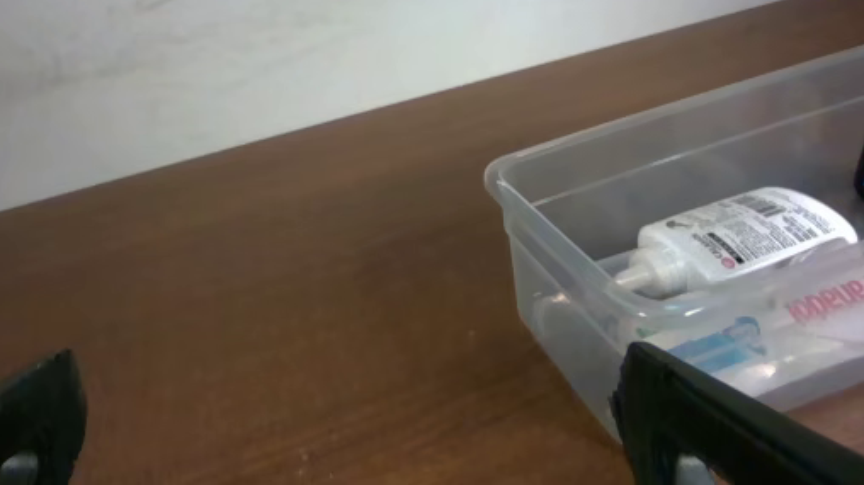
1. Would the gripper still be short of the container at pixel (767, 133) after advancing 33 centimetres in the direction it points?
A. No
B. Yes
A
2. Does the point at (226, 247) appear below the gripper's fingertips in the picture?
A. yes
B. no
B
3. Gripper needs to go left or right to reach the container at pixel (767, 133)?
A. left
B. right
B
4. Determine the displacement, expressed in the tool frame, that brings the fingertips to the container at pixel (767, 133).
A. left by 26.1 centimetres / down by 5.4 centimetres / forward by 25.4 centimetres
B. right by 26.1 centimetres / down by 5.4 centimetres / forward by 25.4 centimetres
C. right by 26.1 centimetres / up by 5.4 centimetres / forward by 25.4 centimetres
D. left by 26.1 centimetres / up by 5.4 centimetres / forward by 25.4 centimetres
B
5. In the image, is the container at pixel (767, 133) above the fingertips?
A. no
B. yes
B
